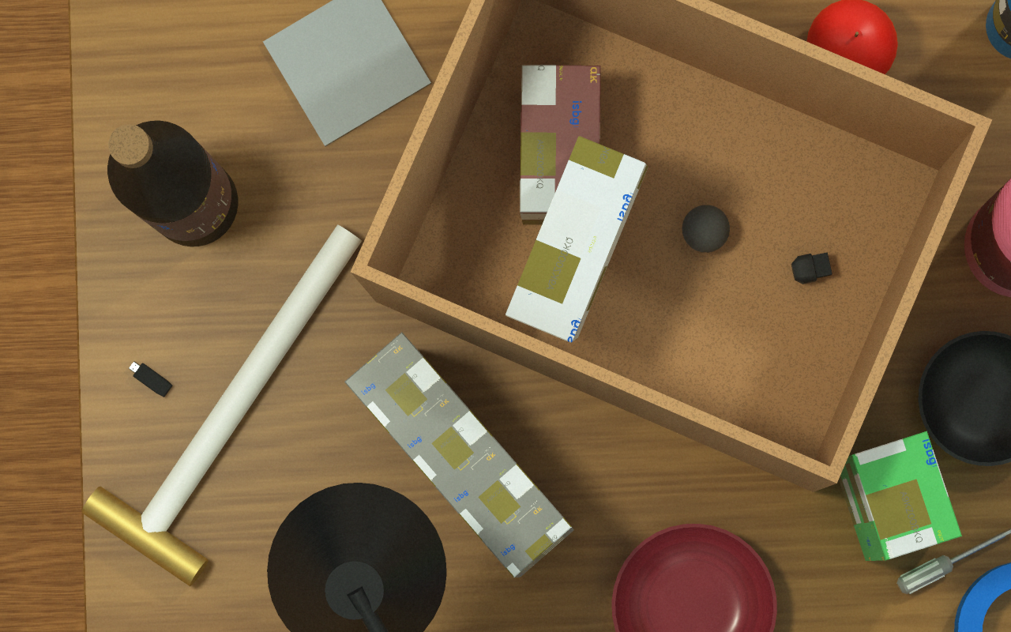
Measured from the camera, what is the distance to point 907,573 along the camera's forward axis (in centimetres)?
212.2

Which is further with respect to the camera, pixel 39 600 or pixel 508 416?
pixel 39 600

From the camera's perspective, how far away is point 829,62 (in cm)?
195.5

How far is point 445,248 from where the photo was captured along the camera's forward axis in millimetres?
2171

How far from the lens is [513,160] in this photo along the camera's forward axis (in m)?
2.176

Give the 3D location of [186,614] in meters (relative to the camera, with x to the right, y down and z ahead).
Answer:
(-0.268, 0.250, 2.152)

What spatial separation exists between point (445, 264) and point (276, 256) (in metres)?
0.143

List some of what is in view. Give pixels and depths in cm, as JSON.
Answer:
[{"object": "screwdriver", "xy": [939, 567], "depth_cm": 211.6}, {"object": "box", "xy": [898, 498], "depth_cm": 198.2}]

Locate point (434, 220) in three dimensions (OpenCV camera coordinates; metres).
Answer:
(-0.060, -0.080, 2.174)

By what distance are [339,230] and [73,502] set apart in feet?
2.861

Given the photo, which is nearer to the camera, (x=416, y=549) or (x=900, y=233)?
(x=416, y=549)

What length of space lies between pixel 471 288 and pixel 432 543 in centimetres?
38.4

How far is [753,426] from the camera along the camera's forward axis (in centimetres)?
214.6

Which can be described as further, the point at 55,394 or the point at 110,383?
the point at 55,394

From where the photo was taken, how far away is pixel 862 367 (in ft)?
6.682

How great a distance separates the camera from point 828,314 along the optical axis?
7.064 feet

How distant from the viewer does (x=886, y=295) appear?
2.130m

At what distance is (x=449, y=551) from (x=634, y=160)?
383mm
